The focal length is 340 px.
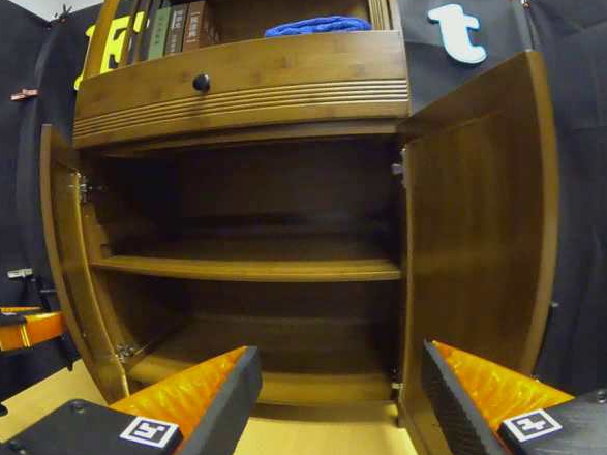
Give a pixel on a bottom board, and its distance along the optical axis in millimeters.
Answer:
(291, 387), 615 millimeters

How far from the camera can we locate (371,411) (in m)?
0.603

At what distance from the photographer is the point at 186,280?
2.987 feet

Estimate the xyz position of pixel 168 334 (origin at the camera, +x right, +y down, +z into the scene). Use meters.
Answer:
(-0.357, 0.321, 0.778)

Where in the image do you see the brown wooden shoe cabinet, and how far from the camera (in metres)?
(249,89), 0.414 metres

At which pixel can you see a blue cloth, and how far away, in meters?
(316, 26), 0.467 meters

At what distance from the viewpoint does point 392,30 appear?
386 mm

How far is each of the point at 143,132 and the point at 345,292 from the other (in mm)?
676

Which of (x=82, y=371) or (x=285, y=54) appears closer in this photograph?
(x=285, y=54)

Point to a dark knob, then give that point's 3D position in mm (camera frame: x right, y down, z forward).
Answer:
(201, 83), at (-146, -221, 402)

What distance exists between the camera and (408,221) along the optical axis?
0.410 metres

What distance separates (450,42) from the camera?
882 millimetres

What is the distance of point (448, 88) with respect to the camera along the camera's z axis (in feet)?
2.997

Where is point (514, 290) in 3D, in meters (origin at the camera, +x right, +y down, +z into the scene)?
(0.128, 0.047, 0.171)

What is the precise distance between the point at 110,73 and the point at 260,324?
0.789 metres

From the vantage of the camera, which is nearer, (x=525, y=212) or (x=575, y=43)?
(x=525, y=212)

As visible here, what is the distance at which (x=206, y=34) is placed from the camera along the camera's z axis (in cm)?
67.8

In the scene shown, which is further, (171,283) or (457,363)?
(171,283)

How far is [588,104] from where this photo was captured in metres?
0.661

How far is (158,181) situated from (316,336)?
59.7cm

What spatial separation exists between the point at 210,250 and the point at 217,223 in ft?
0.660
